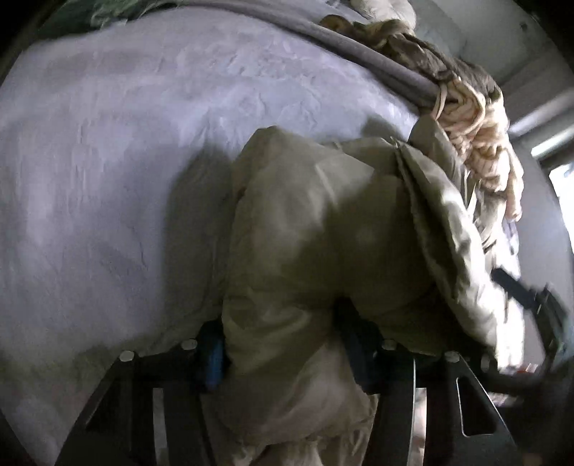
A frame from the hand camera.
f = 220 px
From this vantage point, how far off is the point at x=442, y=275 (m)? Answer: 0.100 metres
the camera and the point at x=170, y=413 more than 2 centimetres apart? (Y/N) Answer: Y
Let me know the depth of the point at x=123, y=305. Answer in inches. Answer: 3.2 inches
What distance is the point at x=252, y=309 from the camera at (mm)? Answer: 88 millimetres
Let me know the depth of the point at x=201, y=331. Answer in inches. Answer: 3.4 inches
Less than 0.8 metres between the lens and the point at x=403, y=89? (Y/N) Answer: Y
